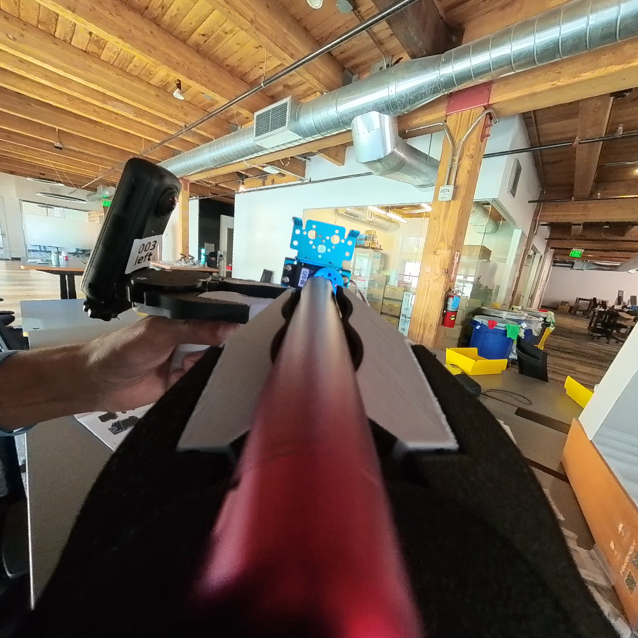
Give the depth of the point at column 356, row 167 relative to the camera. Use m. Format: JSON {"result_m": 4.82}
How far are the point at column 356, row 167 and the point at column 62, row 41 from each other in m? Format: JSON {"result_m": 4.00}
How far is the point at column 134, row 1 from where the picture was taken in m? Format: JSON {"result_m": 2.39}
how far away is the point at column 429, row 56 from the camera in this shot
Use m. Format: JSON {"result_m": 2.11}
Check whether the distance from the camera to the point at column 201, row 405 is below 0.05 m. Format: JSON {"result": false}
Estimate the distance that separates the point at column 310, row 21 and the point at column 201, row 405. Use m. Format: JSON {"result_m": 3.58}
